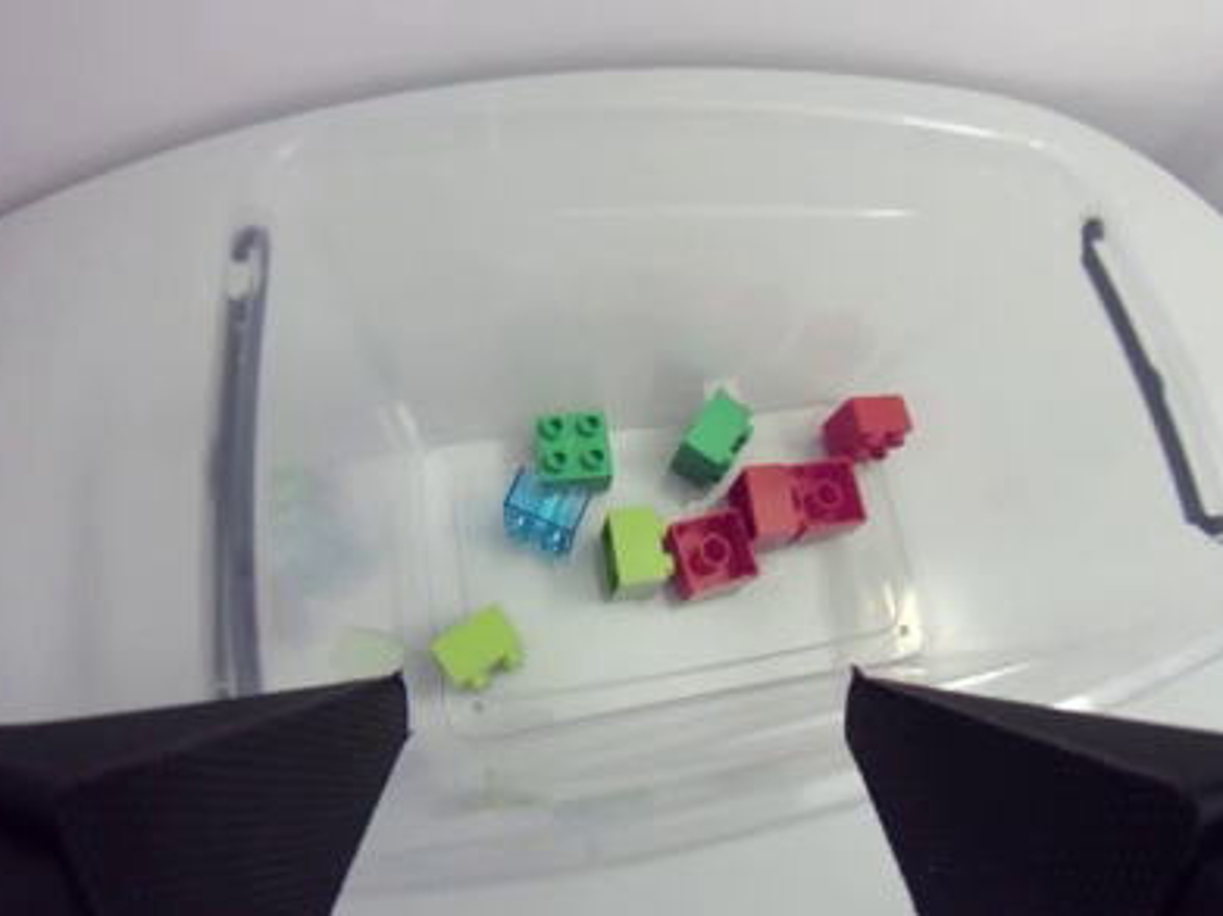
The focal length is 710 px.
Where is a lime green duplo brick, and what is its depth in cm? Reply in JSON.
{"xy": [477, 645], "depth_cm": 26.2}
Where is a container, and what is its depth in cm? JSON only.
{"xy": [614, 245], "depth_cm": 20.8}
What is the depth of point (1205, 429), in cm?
17.2
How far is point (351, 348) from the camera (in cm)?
21.6
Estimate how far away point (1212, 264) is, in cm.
46.9
